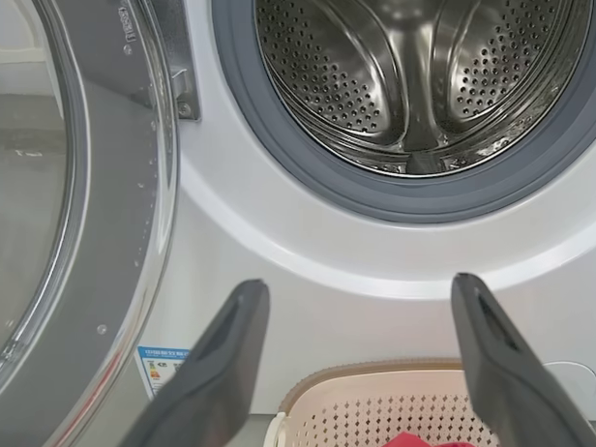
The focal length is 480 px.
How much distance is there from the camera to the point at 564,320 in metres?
0.429

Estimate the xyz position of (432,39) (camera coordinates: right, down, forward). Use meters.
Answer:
(0.175, -0.243, 0.594)

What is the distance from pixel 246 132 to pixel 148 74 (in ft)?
0.313

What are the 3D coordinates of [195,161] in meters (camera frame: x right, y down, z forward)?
(-0.078, -0.049, 0.385)

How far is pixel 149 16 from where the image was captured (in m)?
0.289

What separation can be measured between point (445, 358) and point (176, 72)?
1.180 feet

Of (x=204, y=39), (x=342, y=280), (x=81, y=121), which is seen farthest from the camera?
(x=342, y=280)

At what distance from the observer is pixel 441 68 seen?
60.5cm

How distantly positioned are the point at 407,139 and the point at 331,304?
0.318 metres

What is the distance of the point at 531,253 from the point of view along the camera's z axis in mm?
403

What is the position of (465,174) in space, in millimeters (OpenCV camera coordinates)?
(148, -43, 400)

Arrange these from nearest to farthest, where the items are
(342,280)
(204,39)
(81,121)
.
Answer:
(81,121), (204,39), (342,280)

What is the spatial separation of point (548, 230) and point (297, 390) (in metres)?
0.267

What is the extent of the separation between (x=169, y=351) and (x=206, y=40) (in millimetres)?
308

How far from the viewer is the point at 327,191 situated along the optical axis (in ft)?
1.273

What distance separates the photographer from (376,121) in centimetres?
66.7

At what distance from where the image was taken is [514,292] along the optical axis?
1.359ft

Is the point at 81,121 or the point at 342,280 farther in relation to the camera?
the point at 342,280

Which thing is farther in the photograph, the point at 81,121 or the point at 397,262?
the point at 397,262

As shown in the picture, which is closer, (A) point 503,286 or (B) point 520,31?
(A) point 503,286

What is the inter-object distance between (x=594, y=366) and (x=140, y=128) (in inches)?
19.15

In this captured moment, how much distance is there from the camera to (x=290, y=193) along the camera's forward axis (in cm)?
39.6

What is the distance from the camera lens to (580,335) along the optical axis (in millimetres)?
438
